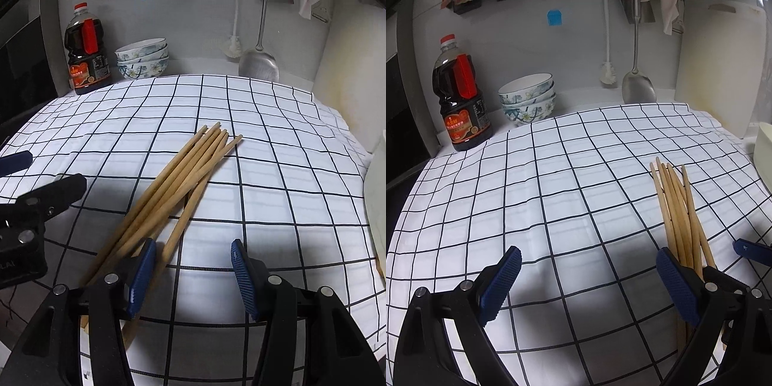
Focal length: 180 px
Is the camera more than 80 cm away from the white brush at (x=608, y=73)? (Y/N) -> N.
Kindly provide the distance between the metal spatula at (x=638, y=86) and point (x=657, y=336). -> 45.9 cm.
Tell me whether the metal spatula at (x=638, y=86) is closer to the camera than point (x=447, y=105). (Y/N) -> N.
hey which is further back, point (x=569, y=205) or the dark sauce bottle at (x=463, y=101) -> The dark sauce bottle at (x=463, y=101).
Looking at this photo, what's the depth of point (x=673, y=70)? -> 43.2 cm.
